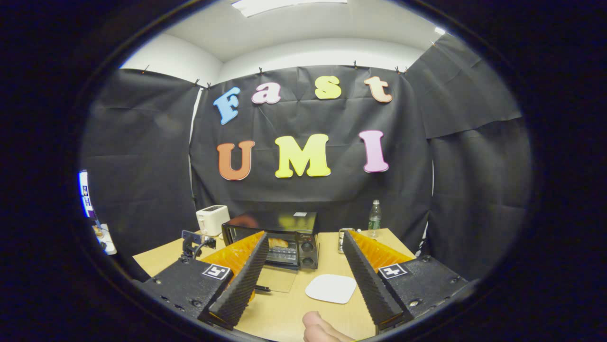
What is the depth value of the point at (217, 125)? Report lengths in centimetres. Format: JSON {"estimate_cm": 105.5}
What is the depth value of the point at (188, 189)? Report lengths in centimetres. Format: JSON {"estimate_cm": 91.9}
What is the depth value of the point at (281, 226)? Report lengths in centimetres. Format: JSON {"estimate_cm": 47.6}
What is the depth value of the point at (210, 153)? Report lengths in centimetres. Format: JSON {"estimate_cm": 103.8}
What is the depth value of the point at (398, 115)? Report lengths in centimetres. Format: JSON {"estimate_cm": 88.1}
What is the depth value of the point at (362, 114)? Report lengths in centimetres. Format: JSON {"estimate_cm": 94.8}
